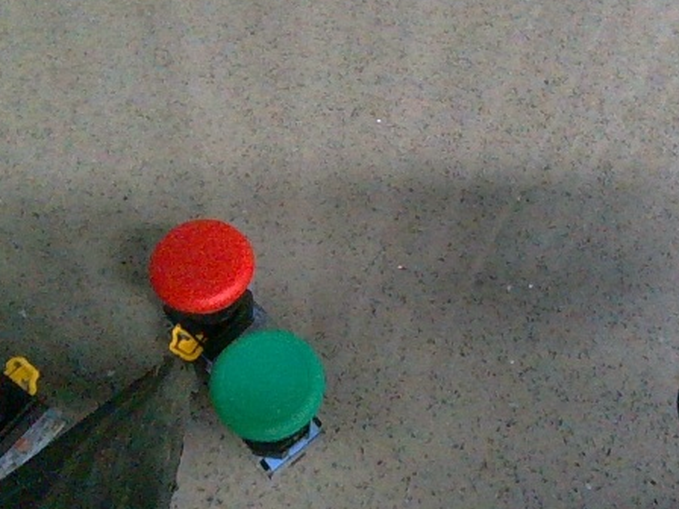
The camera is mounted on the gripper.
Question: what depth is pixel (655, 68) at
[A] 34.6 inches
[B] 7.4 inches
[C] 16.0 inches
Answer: C

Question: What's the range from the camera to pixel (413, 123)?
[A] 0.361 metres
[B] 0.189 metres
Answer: A

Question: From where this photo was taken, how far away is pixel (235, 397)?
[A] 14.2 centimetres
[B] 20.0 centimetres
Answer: B

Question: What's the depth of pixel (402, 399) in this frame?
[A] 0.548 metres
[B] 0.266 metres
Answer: B

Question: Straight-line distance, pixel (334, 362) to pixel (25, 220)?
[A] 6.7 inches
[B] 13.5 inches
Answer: A

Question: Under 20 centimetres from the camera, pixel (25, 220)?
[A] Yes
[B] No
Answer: B

